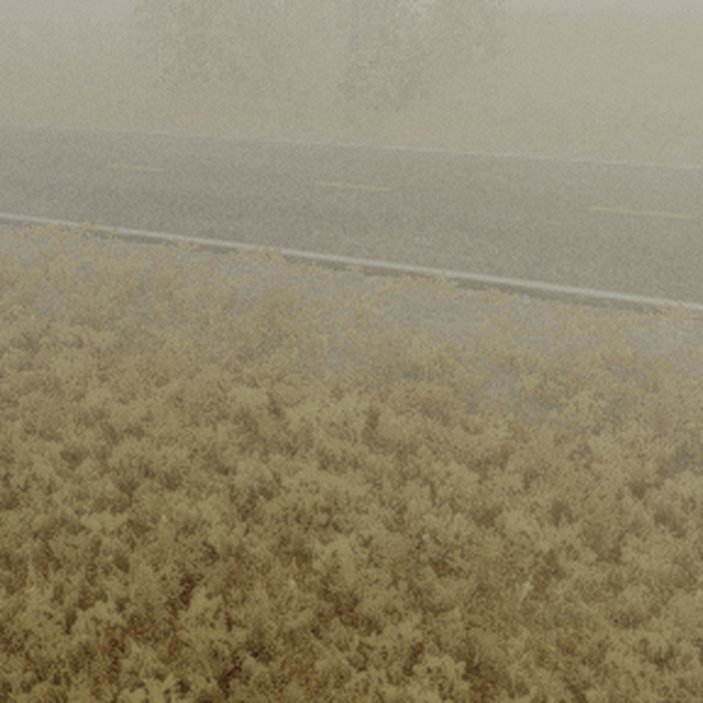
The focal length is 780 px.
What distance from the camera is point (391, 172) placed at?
1899cm

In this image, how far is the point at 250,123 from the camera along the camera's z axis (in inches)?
944

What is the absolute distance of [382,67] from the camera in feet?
80.8

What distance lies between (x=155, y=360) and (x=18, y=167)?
11.3 meters

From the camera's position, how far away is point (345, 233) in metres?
15.9

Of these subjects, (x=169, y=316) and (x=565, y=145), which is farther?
(x=565, y=145)

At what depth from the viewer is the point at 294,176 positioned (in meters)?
18.7

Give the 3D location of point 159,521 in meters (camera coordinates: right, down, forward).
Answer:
(-2.22, 1.90, 8.87)

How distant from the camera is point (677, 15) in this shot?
3177cm

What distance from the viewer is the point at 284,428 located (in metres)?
10.8

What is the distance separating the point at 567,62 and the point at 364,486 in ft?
86.1

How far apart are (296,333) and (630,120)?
1534cm

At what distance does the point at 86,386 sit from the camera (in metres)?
11.5

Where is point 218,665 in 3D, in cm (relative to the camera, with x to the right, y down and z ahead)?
(-128, 286, 745)

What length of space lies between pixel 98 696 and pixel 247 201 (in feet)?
39.3

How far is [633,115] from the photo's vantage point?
76.3 ft

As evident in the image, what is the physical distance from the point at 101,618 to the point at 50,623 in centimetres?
58

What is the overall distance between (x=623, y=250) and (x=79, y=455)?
1030 cm

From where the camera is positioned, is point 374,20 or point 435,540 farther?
point 374,20

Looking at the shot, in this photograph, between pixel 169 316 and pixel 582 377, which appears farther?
pixel 169 316

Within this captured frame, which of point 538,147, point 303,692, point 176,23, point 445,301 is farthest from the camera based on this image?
point 176,23

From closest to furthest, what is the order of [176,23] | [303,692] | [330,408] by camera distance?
[303,692] < [330,408] < [176,23]

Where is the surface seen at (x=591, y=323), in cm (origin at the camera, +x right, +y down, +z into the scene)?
(362, -53, 1323)
